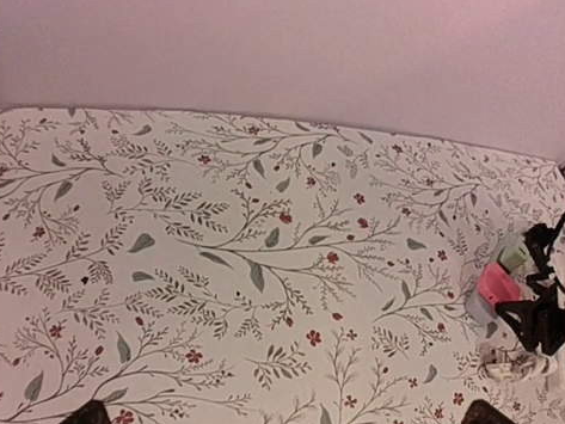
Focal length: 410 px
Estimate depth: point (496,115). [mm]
about 657 millimetres
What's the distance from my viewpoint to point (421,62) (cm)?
about 53.9 centimetres
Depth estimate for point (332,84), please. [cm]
about 55.5 centimetres
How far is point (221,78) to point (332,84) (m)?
about 0.156 metres
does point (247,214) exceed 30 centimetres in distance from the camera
yes
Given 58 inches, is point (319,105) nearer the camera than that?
yes
